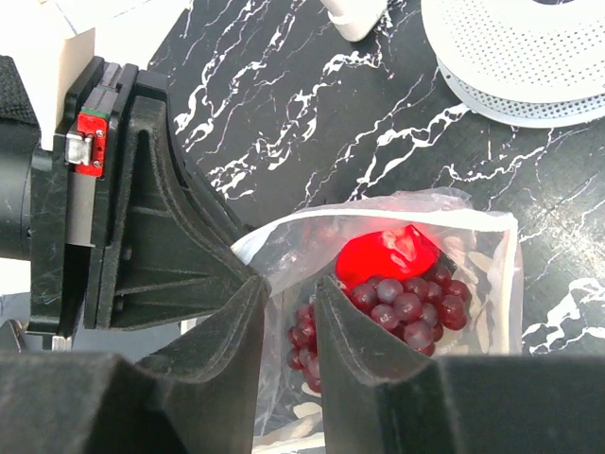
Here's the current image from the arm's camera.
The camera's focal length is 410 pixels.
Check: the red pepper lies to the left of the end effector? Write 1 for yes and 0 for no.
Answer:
0
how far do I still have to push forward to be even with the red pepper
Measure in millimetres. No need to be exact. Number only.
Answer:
123
